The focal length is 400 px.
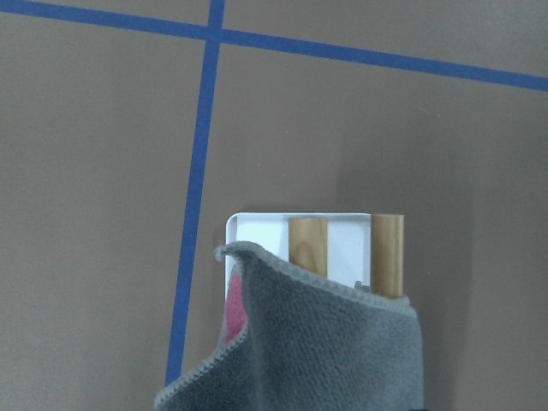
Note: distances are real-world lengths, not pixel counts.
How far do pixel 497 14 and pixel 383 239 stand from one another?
223 mm

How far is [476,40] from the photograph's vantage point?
291 millimetres

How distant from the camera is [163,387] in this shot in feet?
0.893

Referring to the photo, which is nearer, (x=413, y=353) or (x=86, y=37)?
(x=413, y=353)

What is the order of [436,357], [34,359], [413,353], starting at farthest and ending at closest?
1. [436,357]
2. [34,359]
3. [413,353]

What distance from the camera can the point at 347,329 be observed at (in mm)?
142

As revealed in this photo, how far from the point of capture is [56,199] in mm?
268

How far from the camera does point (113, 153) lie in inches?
10.66

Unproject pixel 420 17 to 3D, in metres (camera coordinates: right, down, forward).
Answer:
(0.106, -0.138, 0.288)

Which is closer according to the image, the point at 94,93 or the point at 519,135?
the point at 94,93

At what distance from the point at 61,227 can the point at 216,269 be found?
0.108 meters

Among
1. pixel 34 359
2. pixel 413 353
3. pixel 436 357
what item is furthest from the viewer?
pixel 436 357

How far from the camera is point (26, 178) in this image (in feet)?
0.874

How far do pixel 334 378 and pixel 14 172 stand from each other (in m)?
0.246

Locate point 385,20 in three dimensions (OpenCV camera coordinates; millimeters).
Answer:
(80, -134, 285)

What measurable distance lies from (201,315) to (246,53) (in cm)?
18.5

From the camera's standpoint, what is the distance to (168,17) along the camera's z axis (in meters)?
0.274

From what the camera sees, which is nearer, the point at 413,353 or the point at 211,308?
the point at 413,353

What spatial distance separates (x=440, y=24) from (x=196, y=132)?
0.193 metres

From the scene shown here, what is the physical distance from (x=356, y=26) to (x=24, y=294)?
29.4 cm

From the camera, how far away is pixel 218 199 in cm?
27.6

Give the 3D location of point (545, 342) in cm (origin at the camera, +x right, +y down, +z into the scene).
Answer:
(20.1, 10.0, 29.4)

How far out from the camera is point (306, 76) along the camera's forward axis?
28.1 cm
